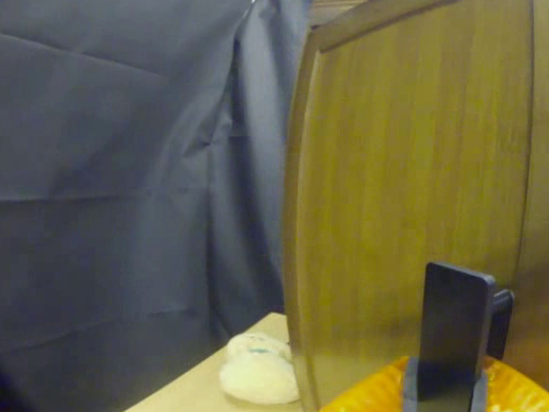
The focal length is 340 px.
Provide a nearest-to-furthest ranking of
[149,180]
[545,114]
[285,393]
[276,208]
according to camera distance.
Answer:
[545,114] → [285,393] → [149,180] → [276,208]

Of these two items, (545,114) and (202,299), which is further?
(202,299)

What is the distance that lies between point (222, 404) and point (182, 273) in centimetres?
65.0

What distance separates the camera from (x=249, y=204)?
1295 millimetres

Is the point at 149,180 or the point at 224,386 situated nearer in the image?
the point at 224,386

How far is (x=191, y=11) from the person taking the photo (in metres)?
1.11

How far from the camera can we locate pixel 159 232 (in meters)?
1.12

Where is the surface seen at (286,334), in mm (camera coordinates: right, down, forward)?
(4, 396, 890)

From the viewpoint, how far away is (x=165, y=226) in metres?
1.14

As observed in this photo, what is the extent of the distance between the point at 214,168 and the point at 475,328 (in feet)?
4.14

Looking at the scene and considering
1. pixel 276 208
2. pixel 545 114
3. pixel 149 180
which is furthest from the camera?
pixel 276 208

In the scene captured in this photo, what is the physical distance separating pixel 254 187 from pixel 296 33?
0.75 metres

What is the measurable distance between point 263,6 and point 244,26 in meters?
0.17

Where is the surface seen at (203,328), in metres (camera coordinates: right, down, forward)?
(-0.314, 0.502, 1.205)

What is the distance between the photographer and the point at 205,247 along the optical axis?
4.135ft

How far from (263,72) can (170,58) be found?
418 millimetres

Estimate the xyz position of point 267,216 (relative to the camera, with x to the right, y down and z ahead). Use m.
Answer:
(-0.027, 0.042, 1.270)

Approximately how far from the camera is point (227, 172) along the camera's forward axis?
130.8 cm

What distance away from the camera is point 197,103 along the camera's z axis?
1234mm

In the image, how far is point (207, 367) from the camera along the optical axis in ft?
2.35

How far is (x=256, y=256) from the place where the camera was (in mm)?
1289

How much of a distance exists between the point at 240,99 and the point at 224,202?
1.495ft

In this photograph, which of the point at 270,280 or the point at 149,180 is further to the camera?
the point at 270,280
